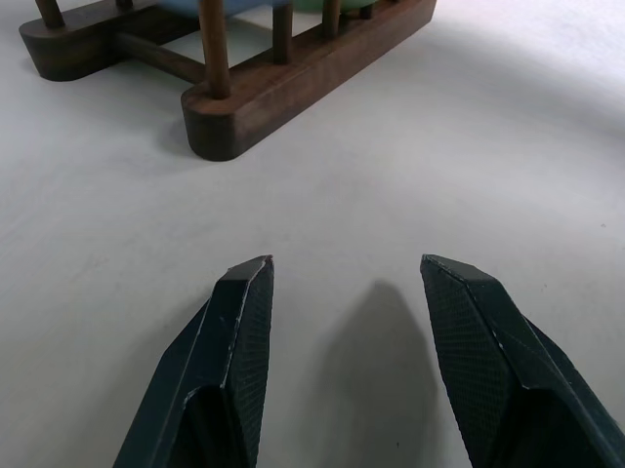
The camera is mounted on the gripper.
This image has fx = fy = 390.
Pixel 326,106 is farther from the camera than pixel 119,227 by two inches.
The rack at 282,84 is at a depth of six inches.
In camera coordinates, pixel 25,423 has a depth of three inches.
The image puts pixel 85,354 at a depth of four inches.
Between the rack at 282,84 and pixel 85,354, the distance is four inches.
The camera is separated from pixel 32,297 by four inches.
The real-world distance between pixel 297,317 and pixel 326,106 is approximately four inches.
